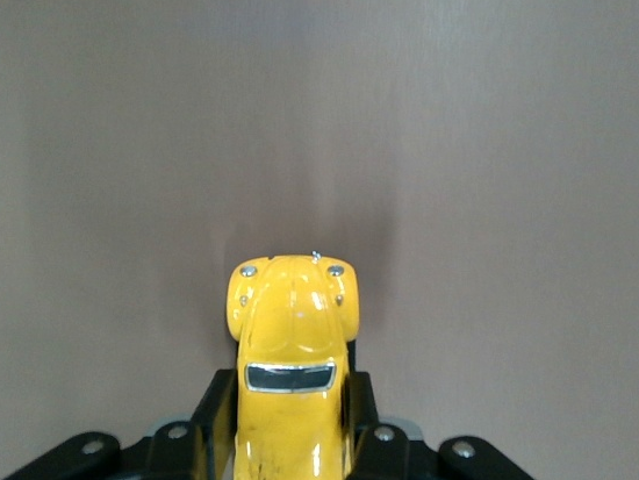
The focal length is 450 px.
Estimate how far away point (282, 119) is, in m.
0.172
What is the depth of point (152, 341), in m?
0.177
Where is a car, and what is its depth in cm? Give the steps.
Position in the image: (292, 303)
Edges: (238, 381), (345, 381)
Size in pixels = 345 - 238 = 107 px
Physical size ≈ 3.5 cm
Depth = focal length * physical size / size in pixels = 450 * 3.5 / 107 = 14.7 cm
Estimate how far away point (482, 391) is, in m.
0.178
